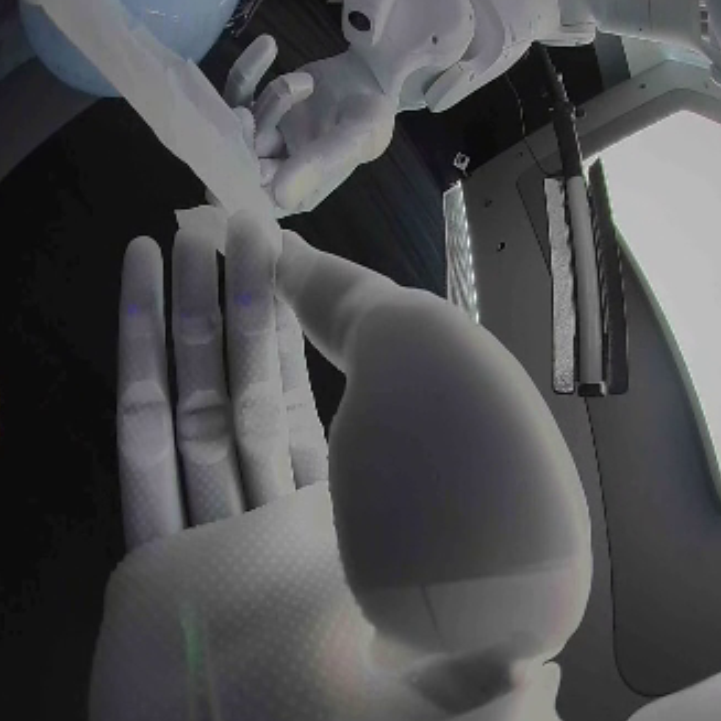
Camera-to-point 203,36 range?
0.14 meters
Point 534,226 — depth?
1.83 meters
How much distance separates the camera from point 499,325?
1.74 meters
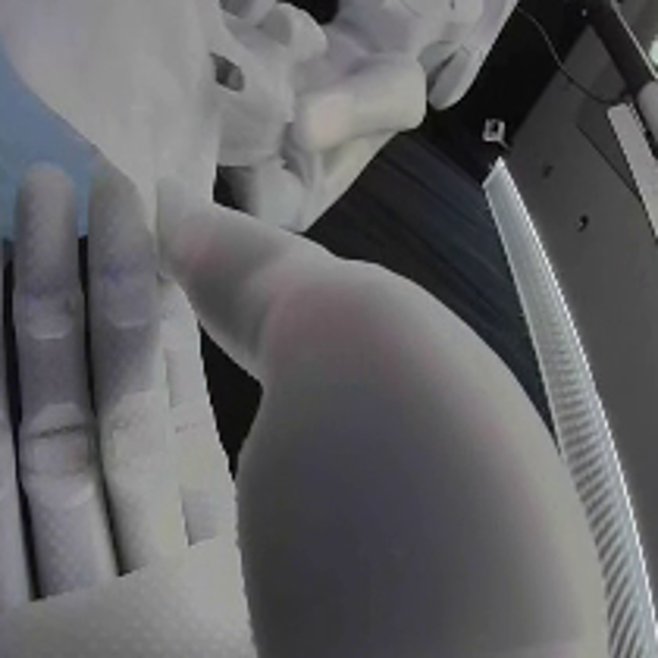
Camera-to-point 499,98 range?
2.61 meters
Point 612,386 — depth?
1.50 meters
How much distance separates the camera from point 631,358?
1.46 meters
